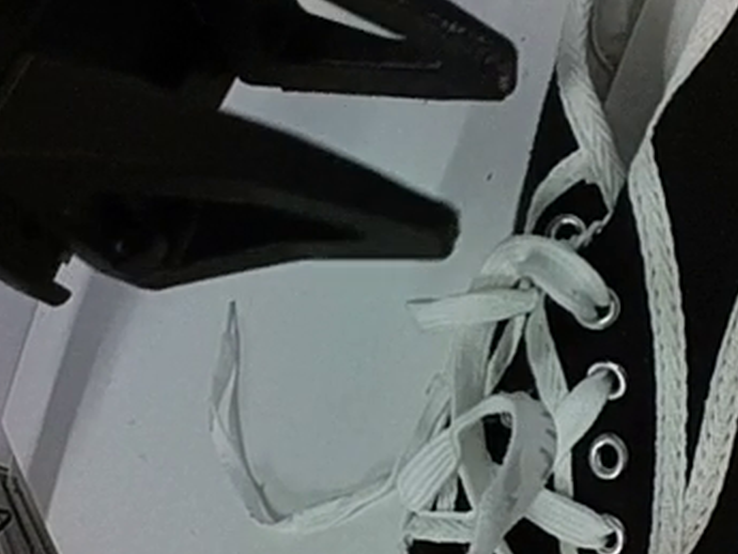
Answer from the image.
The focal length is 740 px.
> Looking at this photo, is the point at column 563, row 319 or the point at column 401, row 456 farther from where the picture was taken?
1) the point at column 401, row 456
2) the point at column 563, row 319
1
> depth from camera for the point at column 557, row 368
1) 14 cm
2) 6 cm
3) 3 cm
1
> From the camera, how far is the point at column 328, row 522?
1) 26 cm
2) 12 cm
1
> How far does the point at column 26, row 5 lie from the point of view of this shot?
1) 8 cm
2) 12 cm
2
